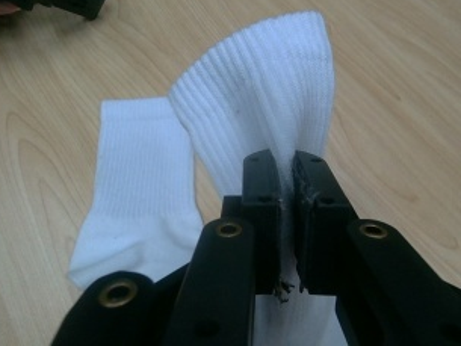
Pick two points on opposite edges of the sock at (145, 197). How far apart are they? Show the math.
Real size ≈ 7.2 cm
Edges: (96, 187), (195, 208)
Size in pixels = √((195 - 96)² + (208 - 187)²) = 101 px
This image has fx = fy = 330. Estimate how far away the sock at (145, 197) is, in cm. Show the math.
Depth = focal length × real size / size in pixels = 330 × 7.2 / 101 = 23.5 cm
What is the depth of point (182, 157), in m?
0.246
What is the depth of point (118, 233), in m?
0.218
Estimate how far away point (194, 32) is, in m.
0.306
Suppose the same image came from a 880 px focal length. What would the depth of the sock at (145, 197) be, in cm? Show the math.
Depth = focal length × real size / size in pixels = 880 × 7.2 / 101 = 62.7 cm
